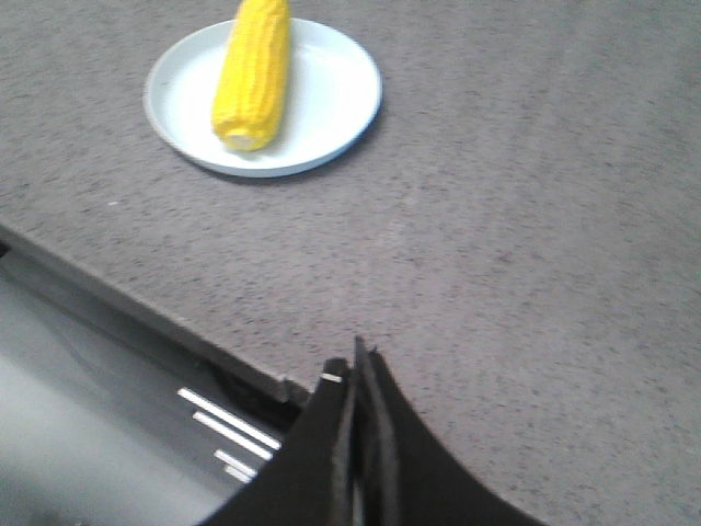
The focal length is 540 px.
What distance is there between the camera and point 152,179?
398 mm

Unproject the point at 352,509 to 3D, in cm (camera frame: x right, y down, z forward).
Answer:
(0.1, 3.7, 7.7)

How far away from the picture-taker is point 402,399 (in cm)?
9.1

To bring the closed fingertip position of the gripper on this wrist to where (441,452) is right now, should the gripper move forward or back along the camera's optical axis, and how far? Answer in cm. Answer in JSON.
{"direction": "back", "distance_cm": 3.9}

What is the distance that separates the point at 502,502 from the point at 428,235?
32.1 centimetres

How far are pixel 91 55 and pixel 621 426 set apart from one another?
1.623 feet

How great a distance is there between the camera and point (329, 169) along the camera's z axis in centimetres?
41.2

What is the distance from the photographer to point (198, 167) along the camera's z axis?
16.05 inches

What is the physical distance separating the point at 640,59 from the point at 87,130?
0.490 meters

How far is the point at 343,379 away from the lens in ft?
0.328

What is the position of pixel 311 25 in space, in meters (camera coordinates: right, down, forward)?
(-0.032, -0.200, 0.483)

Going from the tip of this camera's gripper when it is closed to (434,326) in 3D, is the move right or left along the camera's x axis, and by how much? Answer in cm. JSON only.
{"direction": "right", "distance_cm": 5.2}

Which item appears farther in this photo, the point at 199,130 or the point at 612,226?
the point at 199,130

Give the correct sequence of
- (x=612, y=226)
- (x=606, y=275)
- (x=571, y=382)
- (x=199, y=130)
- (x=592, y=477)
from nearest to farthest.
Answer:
(x=592, y=477), (x=571, y=382), (x=606, y=275), (x=612, y=226), (x=199, y=130)

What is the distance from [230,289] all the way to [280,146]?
0.428ft

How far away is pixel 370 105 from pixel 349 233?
0.117 metres

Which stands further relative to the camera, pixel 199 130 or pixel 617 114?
pixel 617 114

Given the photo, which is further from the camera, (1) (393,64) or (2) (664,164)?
(1) (393,64)

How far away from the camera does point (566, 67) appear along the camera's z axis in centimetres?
49.6

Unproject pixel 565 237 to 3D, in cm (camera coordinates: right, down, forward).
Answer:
(15.5, -0.9, 38.5)

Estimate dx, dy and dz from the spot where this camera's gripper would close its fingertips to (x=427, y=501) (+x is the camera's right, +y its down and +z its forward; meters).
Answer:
(0.007, -0.002, -0.051)

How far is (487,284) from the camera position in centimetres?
35.9

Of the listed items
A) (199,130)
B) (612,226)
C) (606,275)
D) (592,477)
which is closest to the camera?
(592,477)

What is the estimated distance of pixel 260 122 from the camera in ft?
1.270

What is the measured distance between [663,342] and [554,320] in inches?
2.63

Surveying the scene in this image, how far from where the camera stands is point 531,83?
48.1 centimetres

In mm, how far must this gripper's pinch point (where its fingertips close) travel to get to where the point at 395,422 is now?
32
